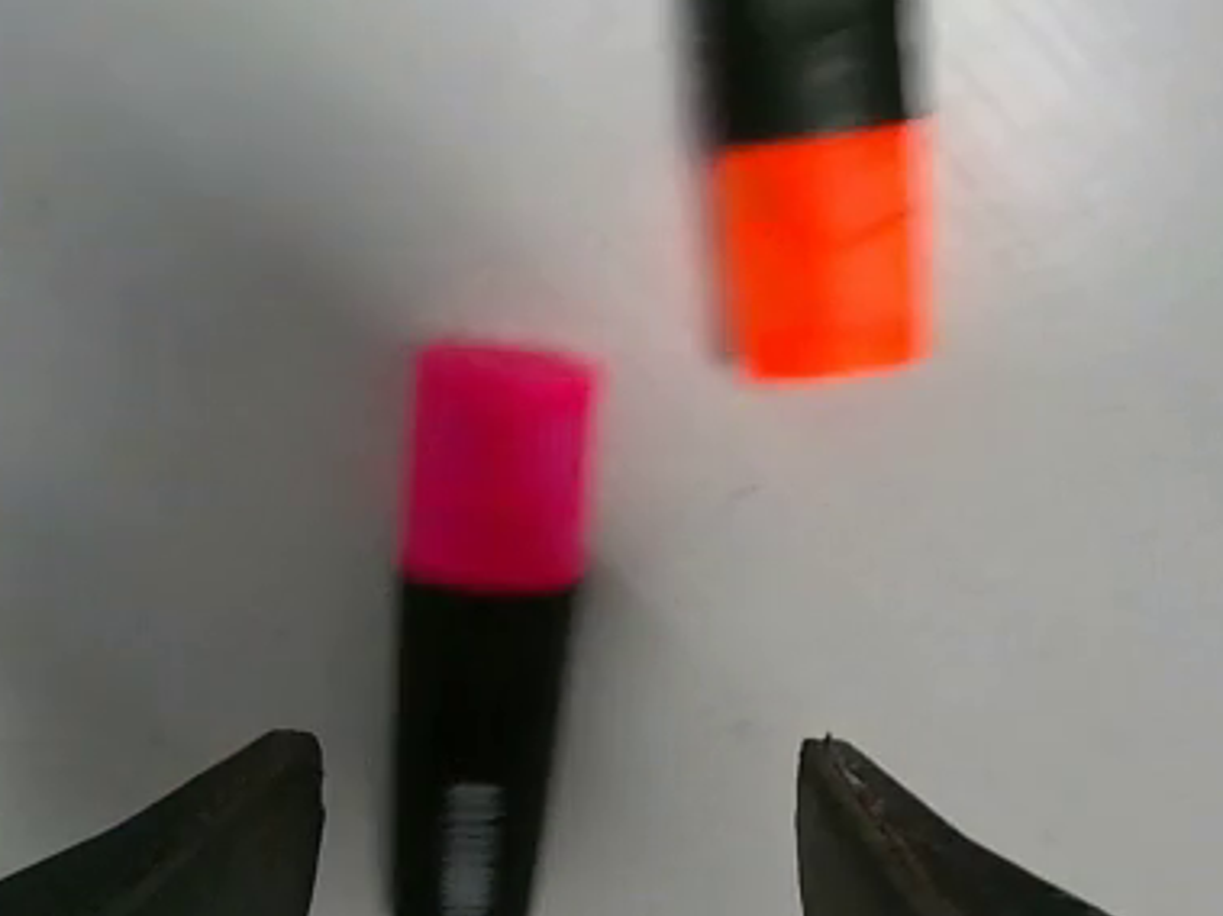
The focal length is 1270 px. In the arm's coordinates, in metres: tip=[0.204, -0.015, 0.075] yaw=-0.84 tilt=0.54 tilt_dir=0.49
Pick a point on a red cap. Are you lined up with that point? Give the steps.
Red cap: at (505, 414)
Where the gripper would land: (524, 631)
Error right in the picture ≈ -0.002 m
Error up in the picture ≈ 0.032 m
Picture right, in the arm's axes = (cos(yaw), sin(yaw)) = (cos(-0.84), sin(-0.84)) = (0.667, -0.745)
Picture up, in the arm's axes = (-sin(yaw), cos(yaw)) = (0.745, 0.667)
Move = error right * picture right + error up * picture up = -0.002 * (0.667, -0.745) + 0.032 * (0.745, 0.667) = (0.023, 0.023) m
Goal = tip + move = (0.204, -0.015) + (0.023, 0.023) = (0.227, 0.008) m
Distance to move = sqrt(0.023^2 + 0.023^2) = 0.033 m
Lined up (within 0.02 m)? 0.033 >= 0.02, so no
